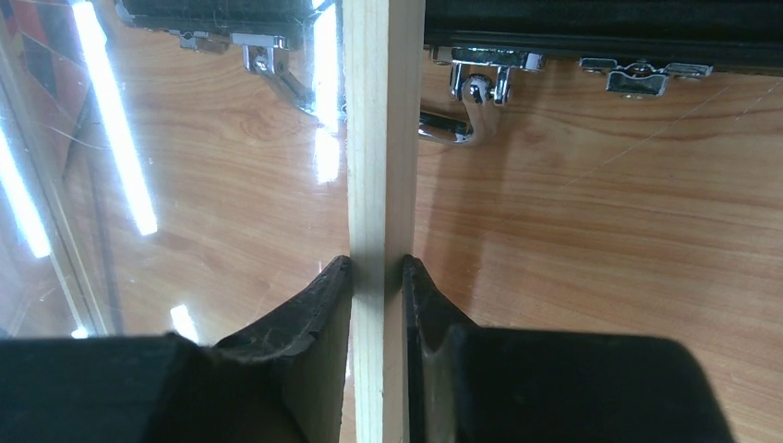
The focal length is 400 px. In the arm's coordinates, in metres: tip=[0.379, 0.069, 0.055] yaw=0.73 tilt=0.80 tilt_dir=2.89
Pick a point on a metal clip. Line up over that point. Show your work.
Metal clip: pixel (637, 80)
Spot straight below the gripper: (420, 239)
Offset right in the image ≈ 0.079 m
Offset up in the image ≈ 0.062 m
Image right, in the arm's axes = (cos(yaw), sin(yaw)) = (cos(0.73), sin(0.73)) = (0.745, 0.667)
Image up, in the arm's axes = (-sin(yaw), cos(yaw)) = (-0.667, 0.745)
Move = offset right · image right + offset up · image up = 0.079 · (0.745, 0.667) + 0.062 · (-0.667, 0.745) = (0.018, 0.099) m
Target = tip + move = (0.379, 0.069) + (0.018, 0.099) = (0.397, 0.168) m
Distance to move = √(0.018² + 0.099²) = 0.101 m
Lined up before moving (within 0.02 m)? 0.101 ≥ 0.02, so no
